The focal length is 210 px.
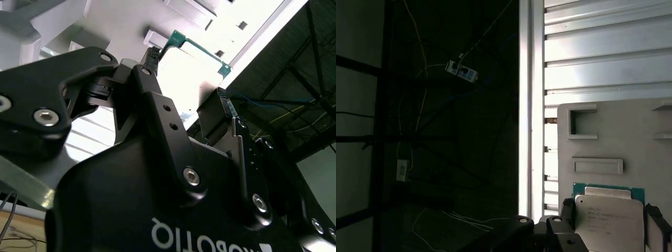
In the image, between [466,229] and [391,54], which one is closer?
[466,229]

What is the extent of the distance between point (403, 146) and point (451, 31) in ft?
2.502

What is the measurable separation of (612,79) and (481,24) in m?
1.083

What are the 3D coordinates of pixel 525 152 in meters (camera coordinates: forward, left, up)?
(0.272, -0.029, -0.029)

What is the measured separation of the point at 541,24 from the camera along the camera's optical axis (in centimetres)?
26.8

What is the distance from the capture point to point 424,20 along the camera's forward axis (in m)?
1.292

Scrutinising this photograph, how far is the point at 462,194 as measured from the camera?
1148 mm

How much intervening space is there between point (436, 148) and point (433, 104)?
0.870 feet

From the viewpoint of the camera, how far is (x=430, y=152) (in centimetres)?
123.3

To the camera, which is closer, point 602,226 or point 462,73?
point 602,226

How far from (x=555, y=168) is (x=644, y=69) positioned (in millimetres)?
153

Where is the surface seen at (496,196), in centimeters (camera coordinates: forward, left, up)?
(107.2, 3.1, -34.1)

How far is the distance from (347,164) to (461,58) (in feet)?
2.862

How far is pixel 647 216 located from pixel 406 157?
53.94 inches

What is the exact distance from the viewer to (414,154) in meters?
1.275

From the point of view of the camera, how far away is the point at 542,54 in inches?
10.57

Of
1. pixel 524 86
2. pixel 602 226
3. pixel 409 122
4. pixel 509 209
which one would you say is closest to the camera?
pixel 602 226

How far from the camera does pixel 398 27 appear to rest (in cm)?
136.7

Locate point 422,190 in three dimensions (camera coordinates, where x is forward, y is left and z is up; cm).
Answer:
(125.3, 48.8, -36.8)

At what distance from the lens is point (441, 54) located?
1236 millimetres

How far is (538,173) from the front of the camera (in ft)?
0.877

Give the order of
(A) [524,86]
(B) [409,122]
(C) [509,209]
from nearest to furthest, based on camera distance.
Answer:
(A) [524,86]
(C) [509,209]
(B) [409,122]

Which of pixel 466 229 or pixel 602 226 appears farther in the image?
pixel 466 229
